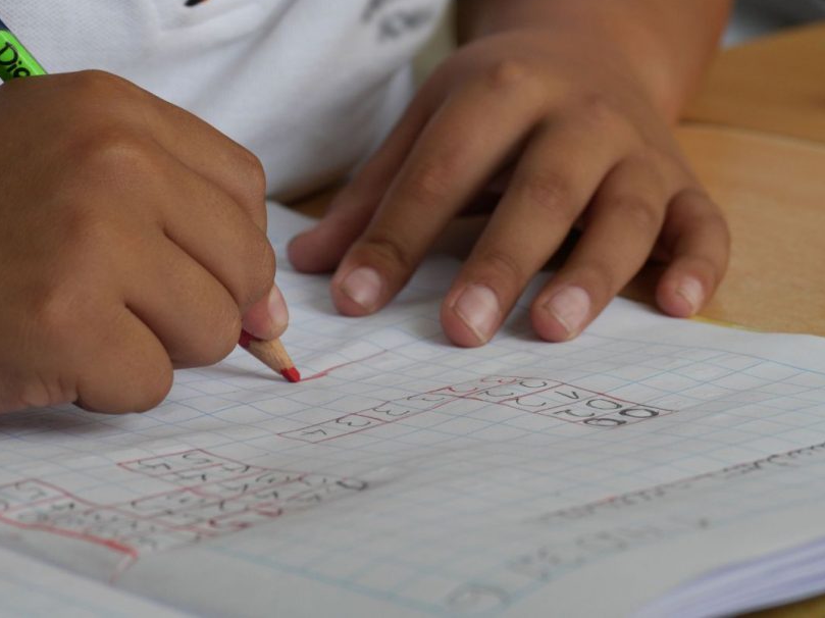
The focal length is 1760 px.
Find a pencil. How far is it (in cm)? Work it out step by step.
Position in the image: (270, 355)
Opposite edges: (241, 333), (300, 377)
Size in pixels = sqrt((300 - 241)^2 + (377 - 333)^2) = 74 px
True size: about 1.7 cm
Depth = focal length * true size / size in pixels = 1760 * 1.7 / 74 = 40.4 cm
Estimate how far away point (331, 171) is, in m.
0.574
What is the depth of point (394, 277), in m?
0.455
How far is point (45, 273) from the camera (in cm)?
36.1
